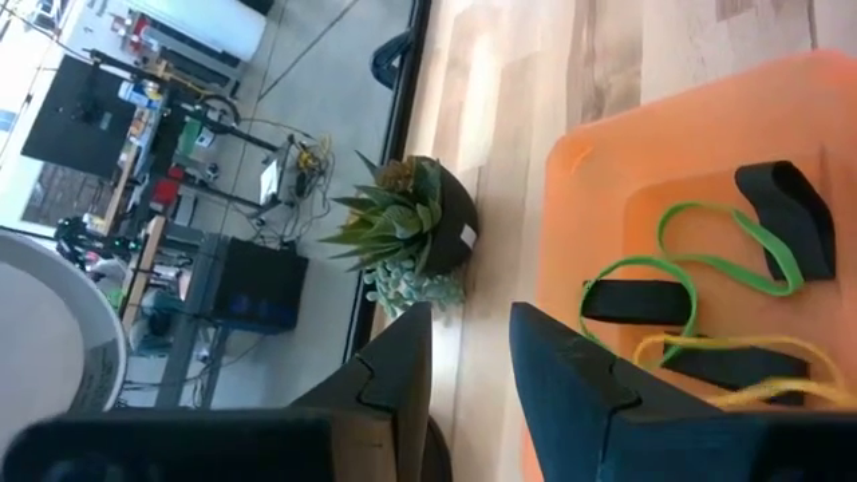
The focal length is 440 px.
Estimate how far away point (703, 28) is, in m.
0.261
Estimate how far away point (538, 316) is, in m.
0.095
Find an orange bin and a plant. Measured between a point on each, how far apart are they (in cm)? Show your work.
Orange bin: at (656, 158), depth ≈ 23.7 cm
Plant: at (397, 213), depth ≈ 29.4 cm
Offset in the image plane ≈ 14.9 cm
Depth offset = 29.4 − 23.7 = 5.7 cm
Total distance = √(offset in the image plane² + depth offset²) = √(14.9² + 5.7²) = 16.0 cm
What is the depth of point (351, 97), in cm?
287.9
